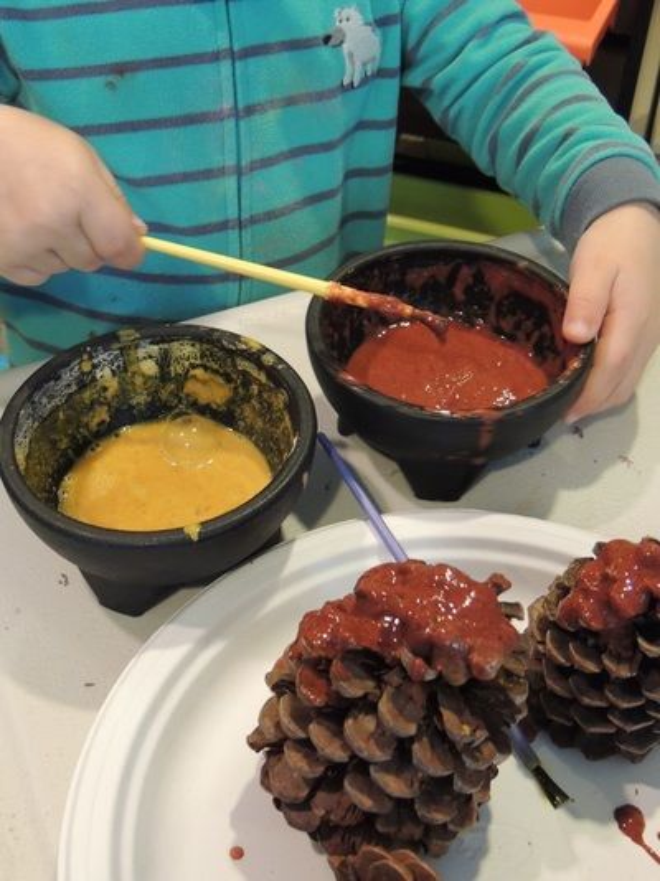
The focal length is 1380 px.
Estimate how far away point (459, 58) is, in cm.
71.9
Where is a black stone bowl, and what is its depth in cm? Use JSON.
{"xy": [467, 301], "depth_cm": 63.7}
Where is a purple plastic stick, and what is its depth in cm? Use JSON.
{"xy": [363, 500], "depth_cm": 58.4}
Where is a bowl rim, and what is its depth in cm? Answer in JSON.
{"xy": [414, 408], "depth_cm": 55.3}
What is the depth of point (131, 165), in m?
0.673
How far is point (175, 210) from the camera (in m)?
0.696
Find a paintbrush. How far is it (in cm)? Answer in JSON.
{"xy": [301, 282], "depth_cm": 58.8}
